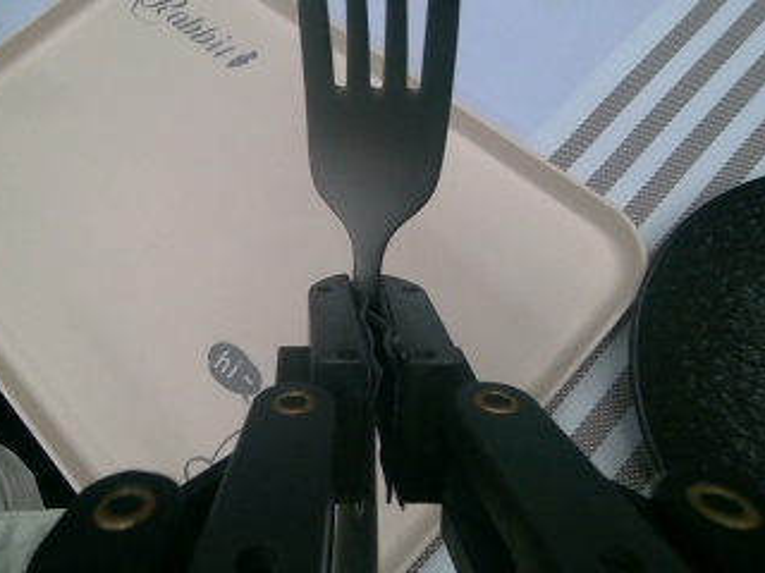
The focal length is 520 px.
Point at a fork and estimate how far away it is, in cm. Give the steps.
Location: (376, 125)
Edges: (309, 151), (443, 151)
Apparent size = 443 - 309 = 134 px
Real size: about 2.5 cm
Distance from the camera = focal length * real size / apparent size = 520 * 2.5 / 134 = 9.7 cm
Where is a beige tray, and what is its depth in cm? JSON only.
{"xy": [87, 194], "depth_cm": 29.8}
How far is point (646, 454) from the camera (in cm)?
22.3
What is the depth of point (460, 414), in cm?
6.8
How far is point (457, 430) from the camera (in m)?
0.069
